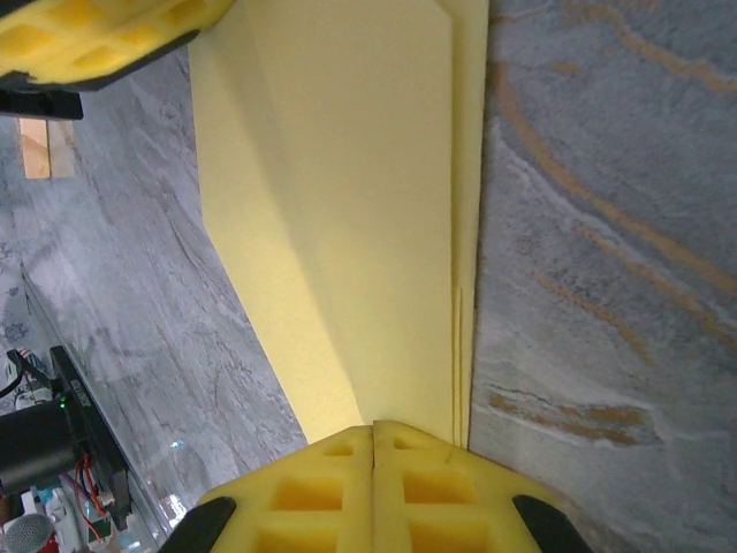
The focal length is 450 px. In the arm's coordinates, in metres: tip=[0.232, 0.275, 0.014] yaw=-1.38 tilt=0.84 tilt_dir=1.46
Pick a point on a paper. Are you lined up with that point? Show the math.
Paper: at (347, 173)
Where the gripper would land, going straight down: (386, 440)
Error right in the image ~ -0.006 m
Error up in the image ~ 0.055 m
Image right, in the arm's axes = (cos(yaw), sin(yaw)) = (cos(-1.38), sin(-1.38)) = (0.190, -0.982)
Image up, in the arm's axes = (-sin(yaw), cos(yaw)) = (0.982, 0.190)
Move = error right * image right + error up * image up = -0.006 * (0.190, -0.982) + 0.055 * (0.982, 0.190) = (0.053, 0.016) m
New position = tip + move = (0.232, 0.275) + (0.053, 0.016) = (0.285, 0.291) m
Distance to move = sqrt(0.053**2 + 0.016**2) = 0.055 m
Lined up (within 0.02 m)? 0.055 >= 0.02, so no
